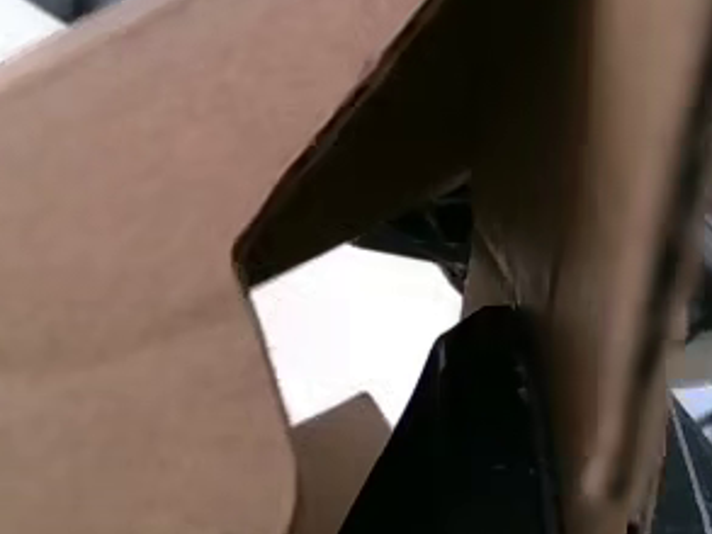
**Question:** Camera-to-pixel (494, 481) range in m?
**Answer:** 0.066

**Question:** how far away is pixel (164, 273) from the camera in this shot
Answer in m.
**Answer:** 0.058

**Question:** Between pixel (164, 273) and pixel (686, 455), what's the distance in m?
**Answer:** 0.039

**Question:** How far into the scene is pixel (256, 10), counting from the camera in m?
**Answer:** 0.062

**Question:** How far away does pixel (263, 146) sit from the point where this was shot in m?
**Answer:** 0.059

**Question:** How far are pixel (27, 93) and pixel (256, 10) from each other in m?
**Answer:** 0.018

